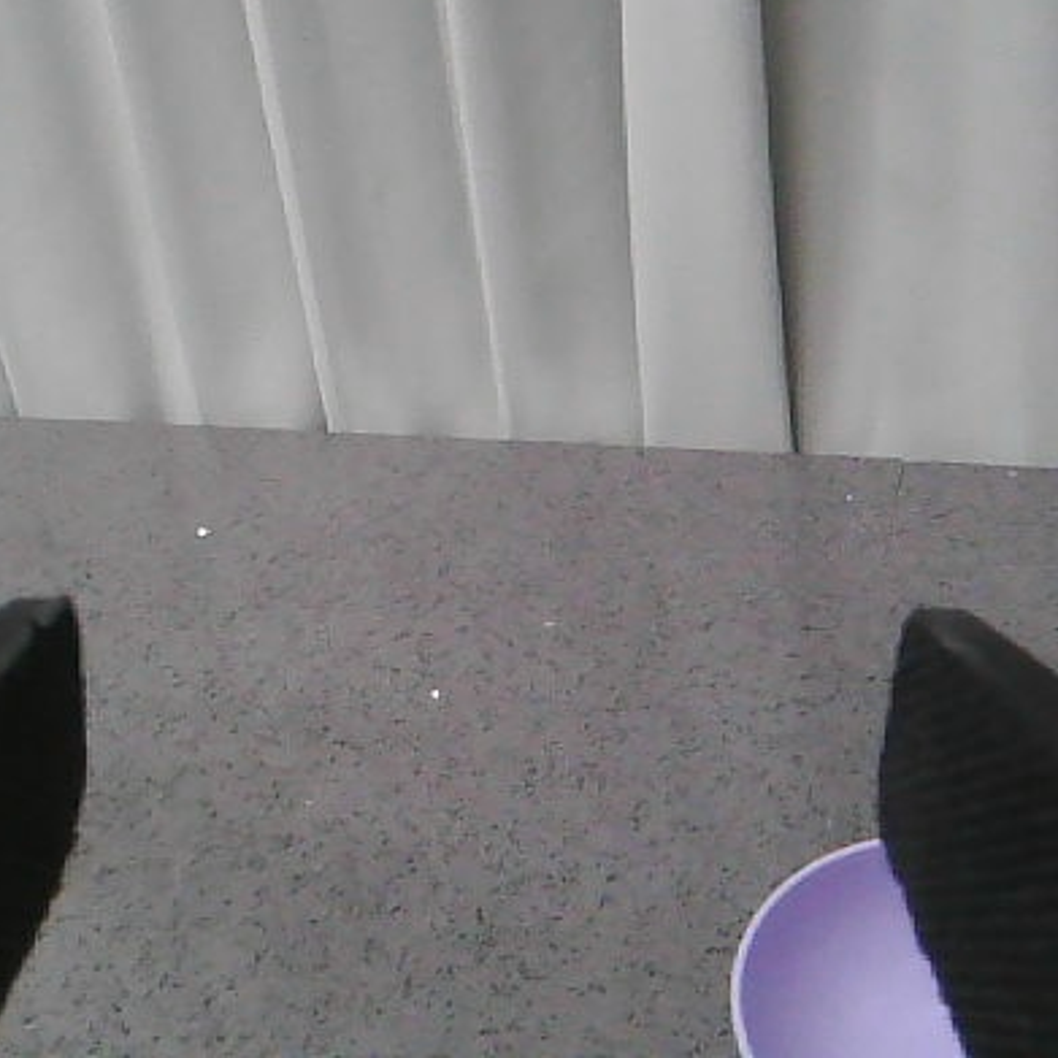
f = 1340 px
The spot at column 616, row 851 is 0 centimeters above the tabletop.
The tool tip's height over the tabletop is 31 centimeters.
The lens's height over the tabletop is 39 centimeters.
